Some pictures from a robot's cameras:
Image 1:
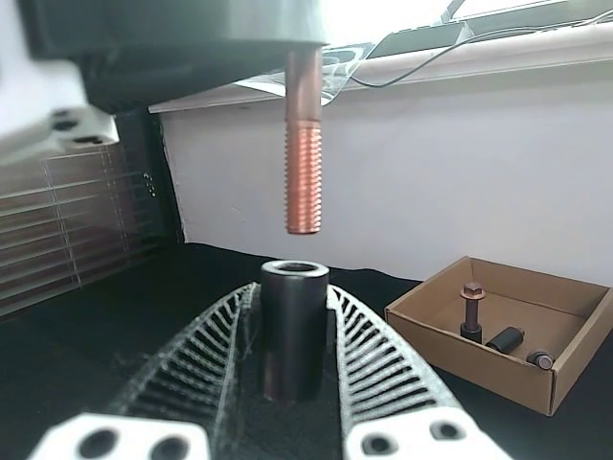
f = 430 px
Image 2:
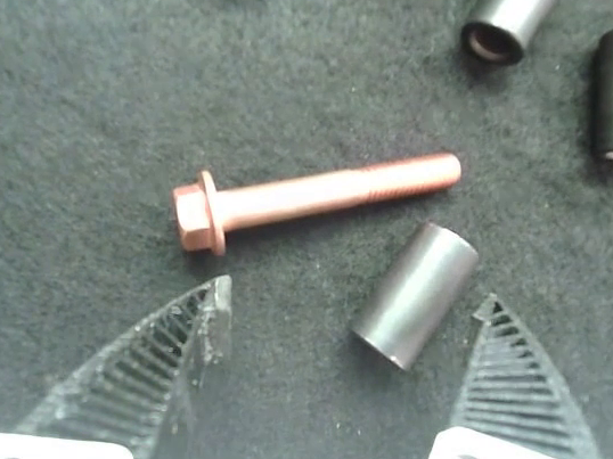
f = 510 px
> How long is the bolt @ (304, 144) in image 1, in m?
0.051 metres
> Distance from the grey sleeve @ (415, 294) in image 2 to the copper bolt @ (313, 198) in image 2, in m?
0.039 metres
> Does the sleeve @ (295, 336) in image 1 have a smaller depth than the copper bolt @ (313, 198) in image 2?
Yep
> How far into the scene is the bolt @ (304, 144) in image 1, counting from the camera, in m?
0.123 metres
